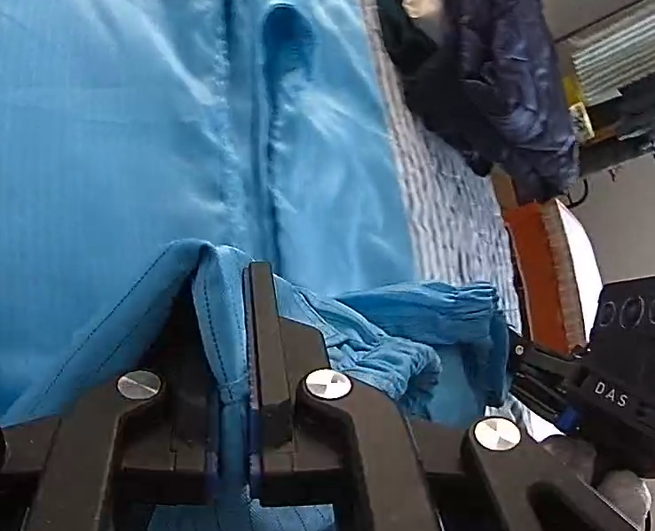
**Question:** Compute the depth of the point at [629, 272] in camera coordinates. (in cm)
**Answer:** The point at [629, 272] sits about 324.5 centimetres away.

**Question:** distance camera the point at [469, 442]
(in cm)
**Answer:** It's roughly 7.7 centimetres from the lens.

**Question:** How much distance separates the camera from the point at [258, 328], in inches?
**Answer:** It's roughly 3.9 inches from the lens.

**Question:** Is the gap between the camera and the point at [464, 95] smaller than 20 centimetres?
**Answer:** No.

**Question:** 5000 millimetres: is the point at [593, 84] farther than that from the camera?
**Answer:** No.

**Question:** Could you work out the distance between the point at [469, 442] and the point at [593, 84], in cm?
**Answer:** Approximately 260.4 centimetres.

